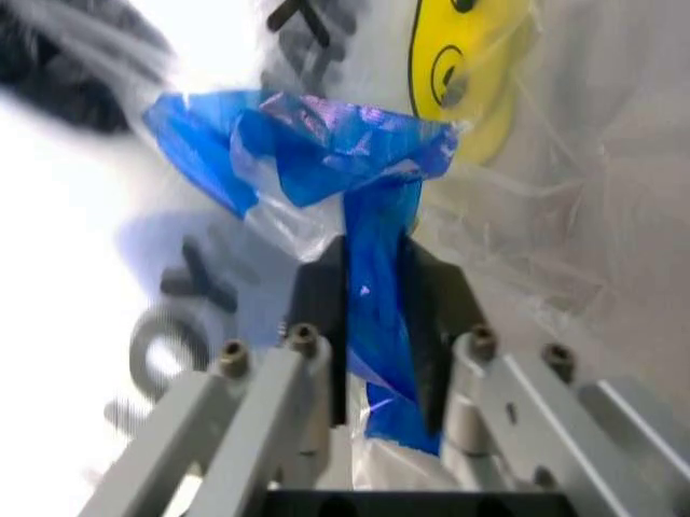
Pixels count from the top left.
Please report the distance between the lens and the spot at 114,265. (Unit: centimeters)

13.6

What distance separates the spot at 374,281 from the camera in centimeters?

13.4

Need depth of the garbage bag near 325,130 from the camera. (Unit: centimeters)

12.8

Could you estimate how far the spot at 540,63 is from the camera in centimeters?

17.3

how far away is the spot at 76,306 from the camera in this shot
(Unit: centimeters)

13.4

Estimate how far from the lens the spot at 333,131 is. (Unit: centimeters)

12.8

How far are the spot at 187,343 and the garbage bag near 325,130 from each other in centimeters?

7.9

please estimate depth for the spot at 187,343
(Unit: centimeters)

13.4

